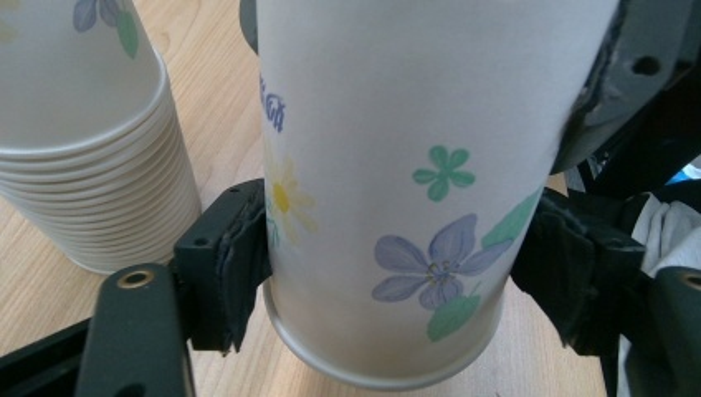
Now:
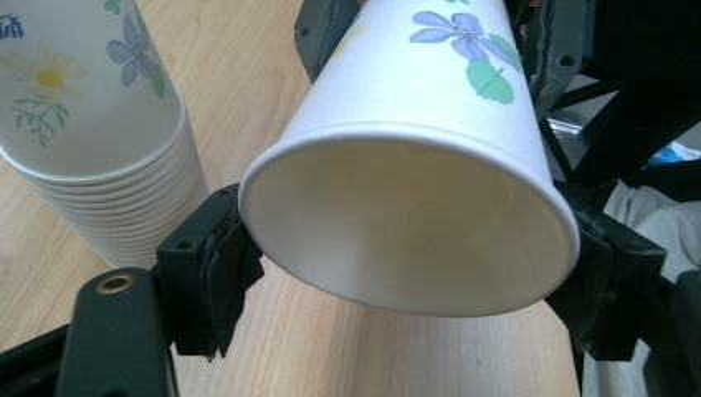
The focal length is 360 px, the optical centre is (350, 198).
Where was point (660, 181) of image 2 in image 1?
[689, 195]
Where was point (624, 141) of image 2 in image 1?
[650, 152]
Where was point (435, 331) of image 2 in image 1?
hidden
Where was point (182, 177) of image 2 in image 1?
[160, 161]
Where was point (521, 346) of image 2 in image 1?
[548, 377]
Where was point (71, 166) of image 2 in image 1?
[8, 133]
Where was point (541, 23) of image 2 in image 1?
moved
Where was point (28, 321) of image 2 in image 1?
out of view
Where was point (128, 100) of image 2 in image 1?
[84, 51]
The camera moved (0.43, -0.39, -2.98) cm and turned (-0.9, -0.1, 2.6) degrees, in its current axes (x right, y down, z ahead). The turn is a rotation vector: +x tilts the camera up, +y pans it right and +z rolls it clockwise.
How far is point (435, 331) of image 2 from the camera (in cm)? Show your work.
Match in image 1: hidden, so can't triangulate
Estimated depth ≈ 22.3 cm
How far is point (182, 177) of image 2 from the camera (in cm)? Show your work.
Match in image 1: (160, 161)
Lens distortion: small
With the camera's turn undone = (160, 161) rotated by (0.9, 0.1, -2.6) degrees = (159, 164)
Disparity in x = 159 - 182 = -23 px
Pixels from centre = 159 - 350 = -191 px
Depth = (focal length * move right - pixels from centre * move ahead) / disparity = (360 * 0.43 - (-191) * (-2.98)) / (-23) = (154.8 - 569.18) / (-23) = -414.38 / (-23) = 18.0 cm
